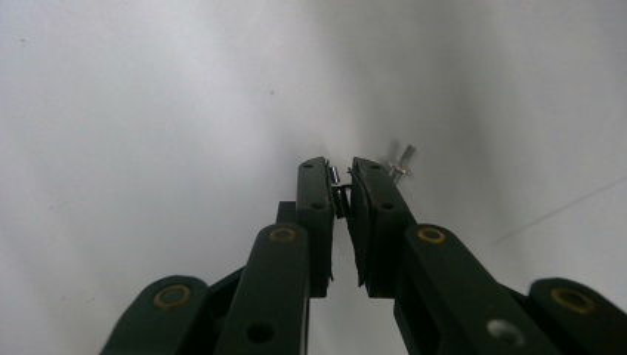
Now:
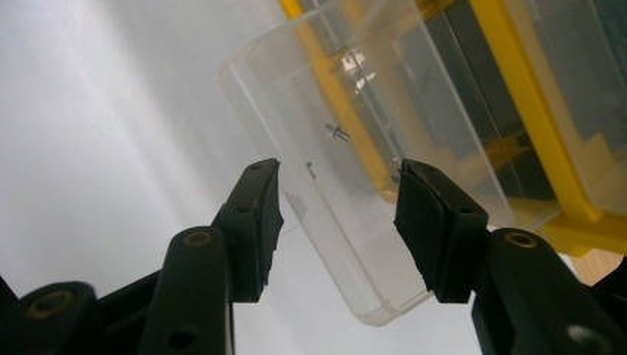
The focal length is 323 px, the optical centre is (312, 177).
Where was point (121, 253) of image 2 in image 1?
[141, 242]
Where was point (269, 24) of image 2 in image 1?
out of view
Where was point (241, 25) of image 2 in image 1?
out of view
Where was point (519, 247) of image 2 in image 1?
on the gripper
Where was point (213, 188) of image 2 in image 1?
[366, 100]
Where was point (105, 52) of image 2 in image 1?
out of view
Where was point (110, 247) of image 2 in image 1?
[115, 225]
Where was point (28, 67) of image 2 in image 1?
out of view
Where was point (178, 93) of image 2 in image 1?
out of view
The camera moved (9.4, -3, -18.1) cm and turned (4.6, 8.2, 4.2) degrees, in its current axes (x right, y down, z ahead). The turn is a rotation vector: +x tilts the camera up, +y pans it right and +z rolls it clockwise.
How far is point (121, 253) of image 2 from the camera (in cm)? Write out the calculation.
Same point in image 1: (141, 242)
Lens distortion: small
Without the rotation = (141, 242) rotated by (-4.6, -8.2, -4.2) degrees = (79, 293)
Shift in x = 79 - 121 = -42 px
Pixels from centre = 79 - 312 = -233 px
Depth = (focal length * move right - pixels from centre * move ahead) / shift = (323 * 9.4 - (-233) * (-18.1)) / (-42) = (3036.2 - 4217.3) / (-42) = -1181.1 / (-42) = 28.1 cm
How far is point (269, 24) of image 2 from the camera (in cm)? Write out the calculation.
Same point in image 1: out of view, so can't triangulate
Depth by eye ~ 30.4 cm
